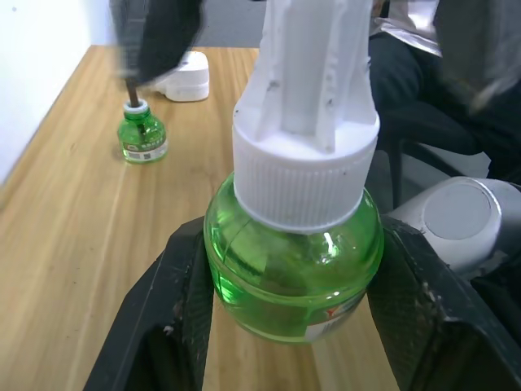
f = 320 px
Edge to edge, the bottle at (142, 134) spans 4cm.
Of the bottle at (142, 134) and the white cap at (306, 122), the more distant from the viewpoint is the bottle.
